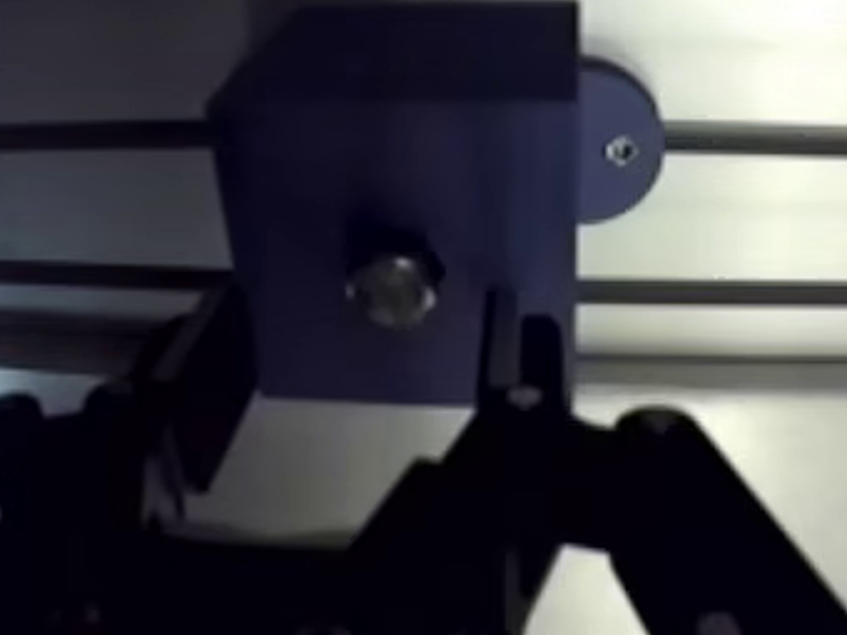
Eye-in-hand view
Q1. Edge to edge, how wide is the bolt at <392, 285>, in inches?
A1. 0.6 in

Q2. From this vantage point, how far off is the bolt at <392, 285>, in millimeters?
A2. 188 mm

